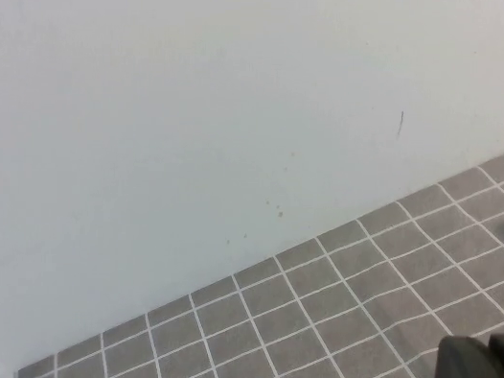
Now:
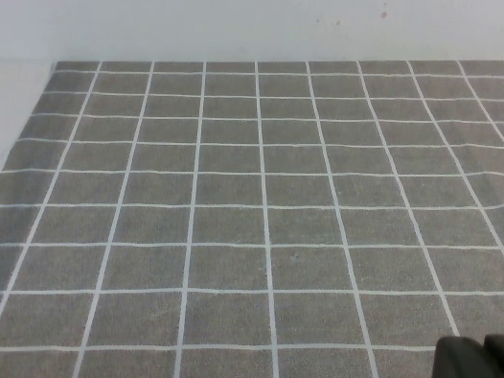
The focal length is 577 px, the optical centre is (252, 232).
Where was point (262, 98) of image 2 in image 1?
[208, 338]
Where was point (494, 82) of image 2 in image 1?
[396, 232]
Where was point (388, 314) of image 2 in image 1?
out of view
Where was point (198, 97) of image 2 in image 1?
[153, 361]
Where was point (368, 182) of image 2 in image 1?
out of view
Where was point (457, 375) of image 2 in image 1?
on the gripper
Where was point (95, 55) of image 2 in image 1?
[48, 349]
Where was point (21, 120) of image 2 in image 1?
out of view
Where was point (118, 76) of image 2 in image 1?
[75, 367]
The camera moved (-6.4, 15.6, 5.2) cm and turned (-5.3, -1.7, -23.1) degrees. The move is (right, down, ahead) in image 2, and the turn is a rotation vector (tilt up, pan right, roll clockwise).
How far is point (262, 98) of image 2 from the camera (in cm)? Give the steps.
Same point in image 1: (208, 338)
Lens distortion: small
Corrected for the turn = (208, 338) rotated by (5.3, 1.7, 23.1) degrees = (198, 263)
Disparity in y = 263 - 98 = 165 px
Pixels from centre = 263 - 232 = 31 px
Depth = (focal length · move down - pixels from centre · move ahead) / disparity = (577 · 15.6 - 31 · 5.2) / 165 = (9001.2 - 161.2) / 165 = 8840 / 165 = 53.6 cm
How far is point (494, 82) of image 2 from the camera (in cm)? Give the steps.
Same point in image 1: (396, 232)
Lens distortion: small
Corrected for the turn = (396, 232) rotated by (5.3, 1.7, 23.1) degrees = (413, 240)
Disparity in y = 240 - 82 = 158 px
Pixels from centre = 240 - 232 = 8 px
Depth = (focal length · move down - pixels from centre · move ahead) / disparity = (577 · 15.6 - 8 · 5.2) / 158 = (9001.2 - 41.6) / 158 = 8959.6 / 158 = 56.7 cm
